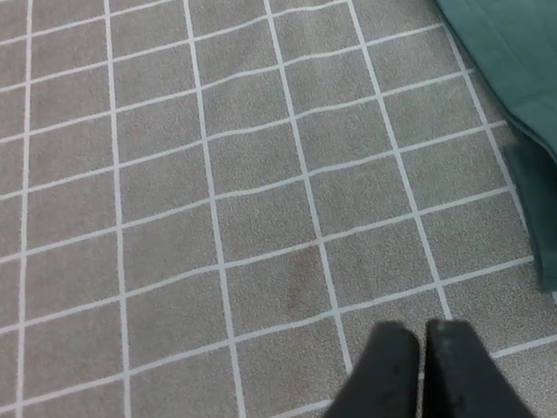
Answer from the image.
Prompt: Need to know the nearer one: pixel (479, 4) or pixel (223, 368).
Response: pixel (223, 368)

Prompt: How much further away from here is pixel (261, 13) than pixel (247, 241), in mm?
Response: 84

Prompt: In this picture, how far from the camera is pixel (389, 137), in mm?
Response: 413

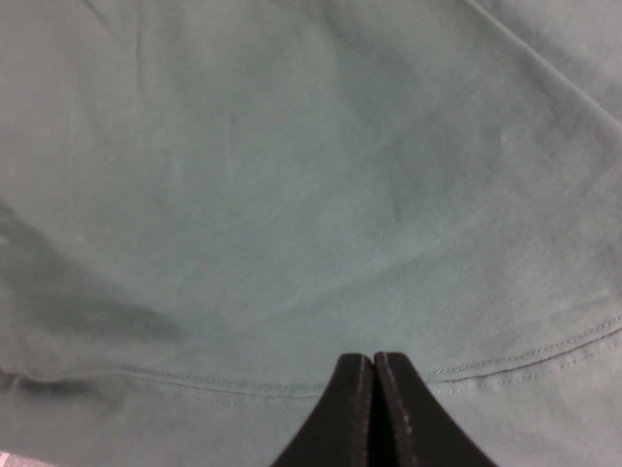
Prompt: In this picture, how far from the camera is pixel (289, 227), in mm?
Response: 208

